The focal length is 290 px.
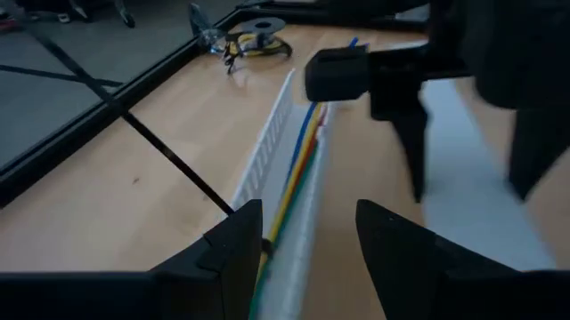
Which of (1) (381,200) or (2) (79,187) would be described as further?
(2) (79,187)

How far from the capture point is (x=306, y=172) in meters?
0.252

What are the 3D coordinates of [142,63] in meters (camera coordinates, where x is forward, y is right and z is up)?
(2.152, -1.088, 0.746)

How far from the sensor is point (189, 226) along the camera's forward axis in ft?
0.715

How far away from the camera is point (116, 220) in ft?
0.738

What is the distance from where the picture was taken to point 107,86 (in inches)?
75.61

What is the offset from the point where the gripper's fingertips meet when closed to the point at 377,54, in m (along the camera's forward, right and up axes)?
(0.027, 0.033, 0.070)

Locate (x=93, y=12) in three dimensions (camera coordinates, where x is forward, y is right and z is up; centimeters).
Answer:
(304.0, -205.5, 159.9)

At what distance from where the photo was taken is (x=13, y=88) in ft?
6.464

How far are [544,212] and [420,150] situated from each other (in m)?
0.130

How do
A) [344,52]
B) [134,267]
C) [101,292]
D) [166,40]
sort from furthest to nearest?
[166,40] → [134,267] → [344,52] → [101,292]

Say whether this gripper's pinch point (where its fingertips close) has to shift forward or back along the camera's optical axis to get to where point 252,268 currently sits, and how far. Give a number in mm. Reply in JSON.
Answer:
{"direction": "back", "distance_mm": 24}

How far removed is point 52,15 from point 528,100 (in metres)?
4.088

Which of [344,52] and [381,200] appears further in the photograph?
[381,200]

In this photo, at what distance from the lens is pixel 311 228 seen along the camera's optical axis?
0.211 m

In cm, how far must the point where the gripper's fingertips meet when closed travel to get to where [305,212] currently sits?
11.4

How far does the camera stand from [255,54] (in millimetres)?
430

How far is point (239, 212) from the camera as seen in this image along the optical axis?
9.2 cm

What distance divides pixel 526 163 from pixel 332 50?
131 millimetres

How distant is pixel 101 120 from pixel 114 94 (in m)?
0.040

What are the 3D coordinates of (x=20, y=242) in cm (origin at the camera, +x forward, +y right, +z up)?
(21.4, -20.0, -6.0)

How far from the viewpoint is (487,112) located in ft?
1.005

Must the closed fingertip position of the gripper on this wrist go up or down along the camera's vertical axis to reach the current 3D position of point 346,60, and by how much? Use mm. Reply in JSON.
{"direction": "up", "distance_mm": 68}

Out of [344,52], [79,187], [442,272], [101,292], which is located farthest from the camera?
[79,187]

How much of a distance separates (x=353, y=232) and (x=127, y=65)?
242.4 cm

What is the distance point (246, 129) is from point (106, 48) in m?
2.726

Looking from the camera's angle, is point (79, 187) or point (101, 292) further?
point (79, 187)
